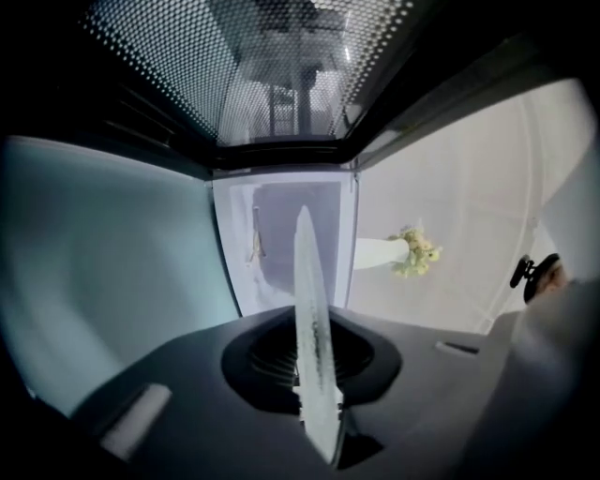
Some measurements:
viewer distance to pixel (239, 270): 25.5 centimeters
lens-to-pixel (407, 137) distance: 8.1 centimeters
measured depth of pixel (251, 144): 12.4 centimeters
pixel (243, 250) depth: 25.7 centimeters
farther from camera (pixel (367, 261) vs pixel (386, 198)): Pixel (386, 198)
